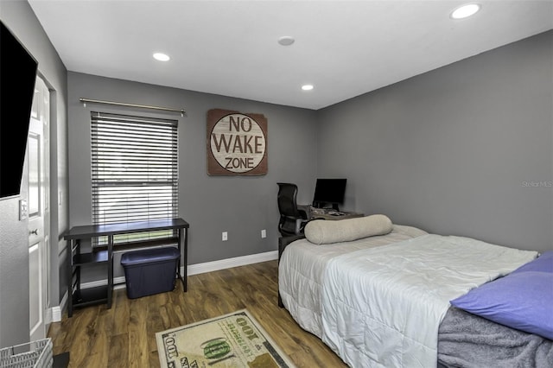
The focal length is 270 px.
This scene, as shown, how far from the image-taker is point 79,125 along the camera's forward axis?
286 centimetres

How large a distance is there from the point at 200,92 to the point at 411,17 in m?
2.55

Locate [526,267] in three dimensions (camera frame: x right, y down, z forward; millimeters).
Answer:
(1555, 518, 1650)

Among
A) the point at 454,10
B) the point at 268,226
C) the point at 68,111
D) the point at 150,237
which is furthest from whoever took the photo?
the point at 268,226

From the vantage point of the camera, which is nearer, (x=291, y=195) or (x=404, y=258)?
(x=404, y=258)

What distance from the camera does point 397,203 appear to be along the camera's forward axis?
10.6 ft

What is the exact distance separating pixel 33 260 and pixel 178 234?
1.57 metres

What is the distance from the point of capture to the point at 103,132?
299cm

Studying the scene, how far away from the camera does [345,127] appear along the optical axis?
3.97 metres

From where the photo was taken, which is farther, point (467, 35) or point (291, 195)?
point (291, 195)

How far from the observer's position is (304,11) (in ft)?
5.94

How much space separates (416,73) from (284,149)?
2017 millimetres

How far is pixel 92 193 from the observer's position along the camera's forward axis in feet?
9.66

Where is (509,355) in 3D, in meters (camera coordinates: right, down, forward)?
(0.98, 0.72, 1.12)

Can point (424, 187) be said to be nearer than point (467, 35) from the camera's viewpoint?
No

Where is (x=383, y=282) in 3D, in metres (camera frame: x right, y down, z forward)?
(0.66, 0.61, 1.64)

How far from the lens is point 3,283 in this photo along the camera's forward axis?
4.18 ft

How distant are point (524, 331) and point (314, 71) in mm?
2598

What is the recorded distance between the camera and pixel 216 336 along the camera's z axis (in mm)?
2135

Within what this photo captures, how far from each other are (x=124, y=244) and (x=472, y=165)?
12.5 ft

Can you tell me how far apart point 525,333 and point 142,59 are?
327 centimetres

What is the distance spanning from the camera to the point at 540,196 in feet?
7.00

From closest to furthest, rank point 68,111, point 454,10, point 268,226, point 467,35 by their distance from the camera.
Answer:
point 454,10 < point 467,35 < point 68,111 < point 268,226
